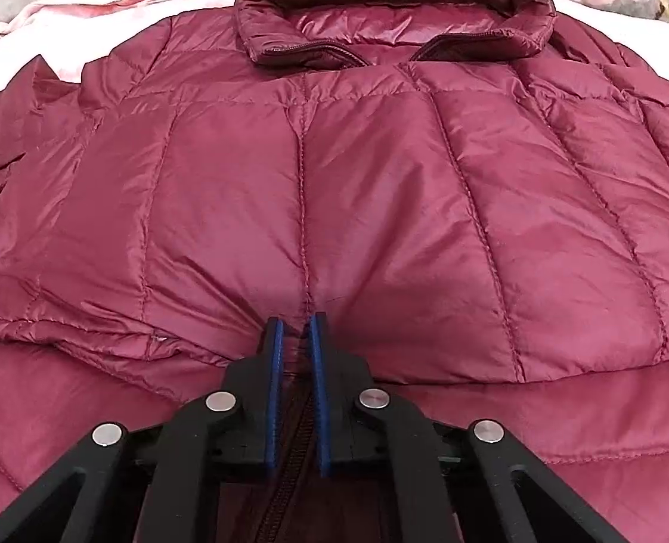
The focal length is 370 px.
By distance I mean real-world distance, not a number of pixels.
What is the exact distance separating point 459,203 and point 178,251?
9.8cm

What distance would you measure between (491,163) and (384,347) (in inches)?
3.14

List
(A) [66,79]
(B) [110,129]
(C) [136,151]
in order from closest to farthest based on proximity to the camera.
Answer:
1. (C) [136,151]
2. (B) [110,129]
3. (A) [66,79]

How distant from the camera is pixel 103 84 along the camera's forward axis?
220 millimetres

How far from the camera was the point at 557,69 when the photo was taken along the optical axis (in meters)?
0.157

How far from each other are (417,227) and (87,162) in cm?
17.5

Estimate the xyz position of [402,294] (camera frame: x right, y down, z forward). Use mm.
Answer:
(21, 7, 110)

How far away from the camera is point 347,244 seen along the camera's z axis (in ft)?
0.398

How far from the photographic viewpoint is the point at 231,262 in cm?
11.9

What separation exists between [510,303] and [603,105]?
0.144 meters

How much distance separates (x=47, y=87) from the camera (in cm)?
21.0

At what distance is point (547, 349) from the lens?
9.6 cm

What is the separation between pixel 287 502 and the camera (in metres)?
0.083

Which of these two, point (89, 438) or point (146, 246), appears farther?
point (146, 246)

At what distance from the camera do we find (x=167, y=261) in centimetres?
12.0

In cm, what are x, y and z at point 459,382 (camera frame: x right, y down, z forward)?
(3.6, 3.2, 9.9)

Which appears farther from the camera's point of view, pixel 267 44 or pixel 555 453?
pixel 267 44

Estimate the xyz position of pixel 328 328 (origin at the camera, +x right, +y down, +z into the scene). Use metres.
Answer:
(-0.002, 0.017, 0.113)

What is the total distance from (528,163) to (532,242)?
0.124 feet

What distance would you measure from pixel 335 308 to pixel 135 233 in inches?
3.22

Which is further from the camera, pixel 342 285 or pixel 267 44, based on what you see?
pixel 267 44

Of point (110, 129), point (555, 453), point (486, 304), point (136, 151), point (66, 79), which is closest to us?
point (555, 453)

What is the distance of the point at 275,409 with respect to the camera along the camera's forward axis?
0.079 m
